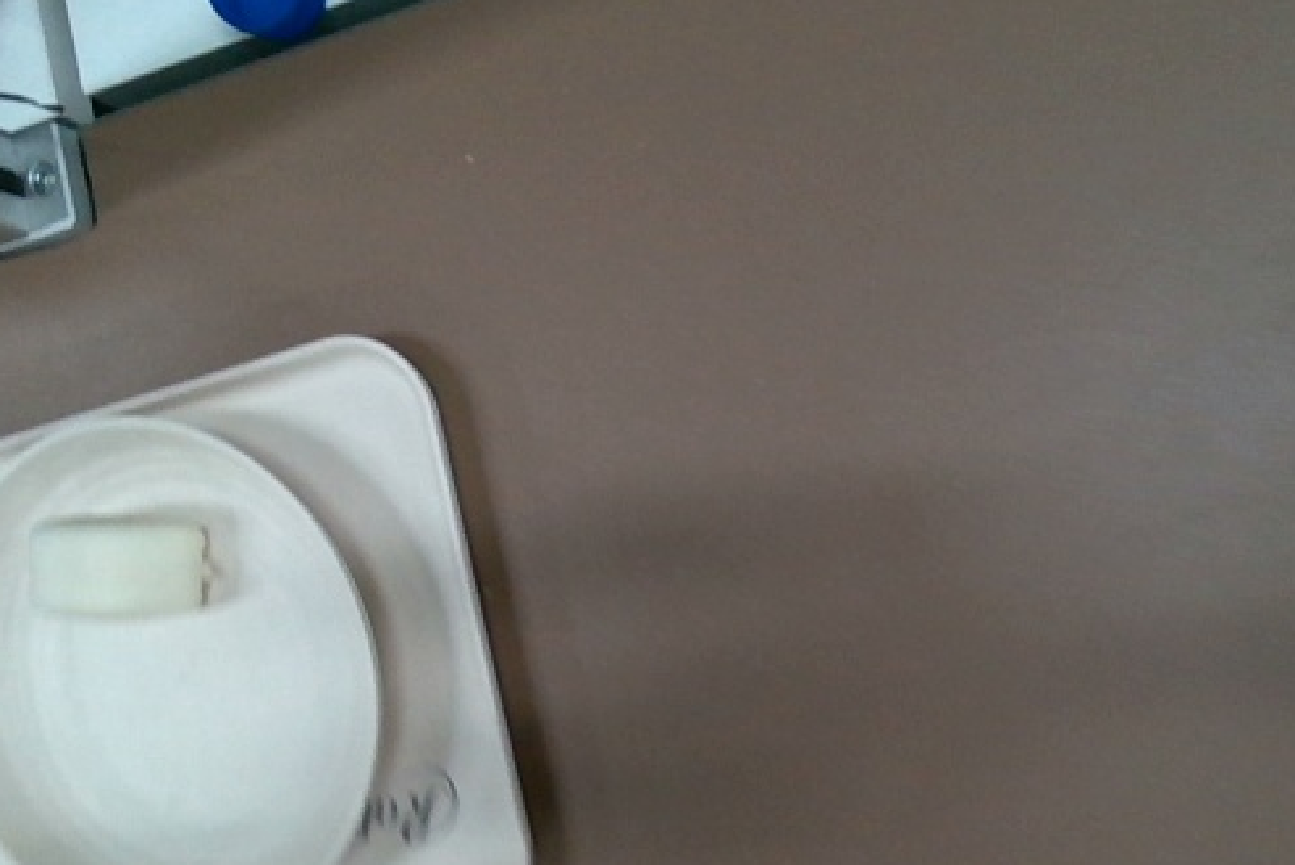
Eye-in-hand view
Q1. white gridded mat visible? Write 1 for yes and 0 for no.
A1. 0

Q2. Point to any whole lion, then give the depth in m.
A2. Not in the image.

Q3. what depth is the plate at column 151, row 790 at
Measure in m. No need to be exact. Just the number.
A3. 0.41

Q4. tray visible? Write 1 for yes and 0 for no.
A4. 1

